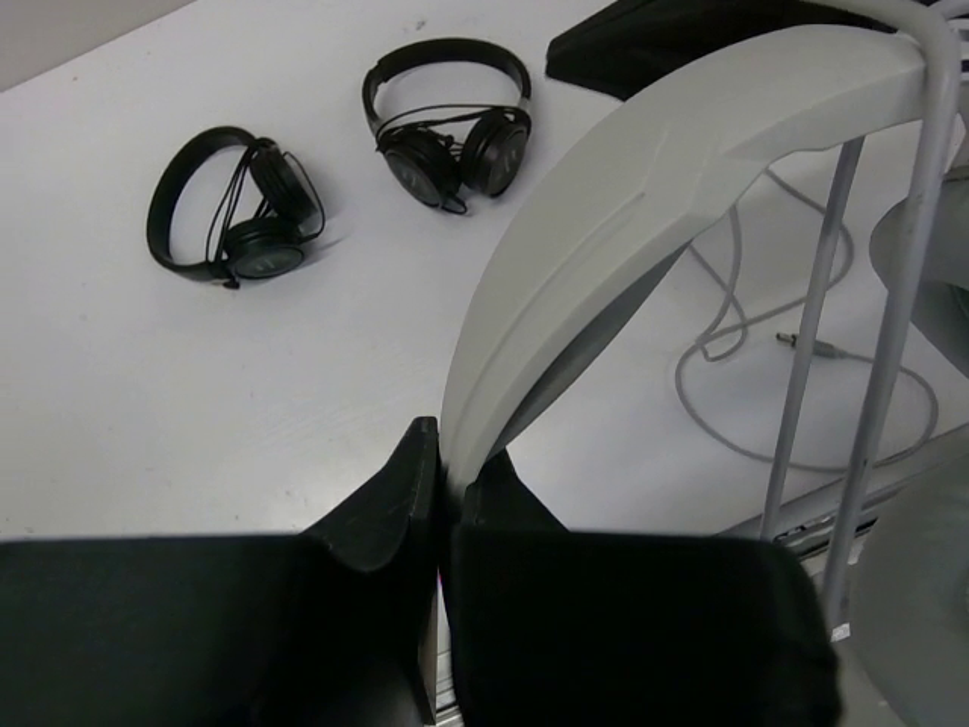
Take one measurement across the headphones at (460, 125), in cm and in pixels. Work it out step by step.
Physical size ≈ 14.1 cm
Endpoints: (370, 125), (530, 125)
Apparent size = 530 - 370 = 160 px
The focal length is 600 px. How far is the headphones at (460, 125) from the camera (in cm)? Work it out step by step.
Depth = focal length × physical size / apparent size = 600 × 14.1 / 160 = 52.9 cm
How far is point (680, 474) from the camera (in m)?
0.49
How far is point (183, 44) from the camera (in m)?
0.61
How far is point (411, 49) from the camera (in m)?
0.56
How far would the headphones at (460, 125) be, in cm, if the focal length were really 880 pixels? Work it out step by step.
Depth = focal length × physical size / apparent size = 880 × 14.1 / 160 = 77.5 cm
